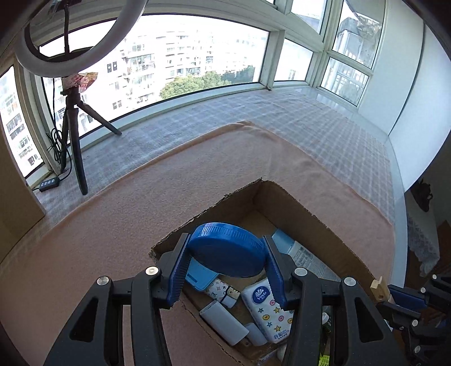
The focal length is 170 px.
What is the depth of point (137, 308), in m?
0.050
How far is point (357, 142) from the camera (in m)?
0.538
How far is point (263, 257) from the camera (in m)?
0.093
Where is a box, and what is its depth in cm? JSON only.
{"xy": [260, 207], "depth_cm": 25.1}
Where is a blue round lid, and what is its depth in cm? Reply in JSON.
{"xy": [227, 249], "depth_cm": 9.0}
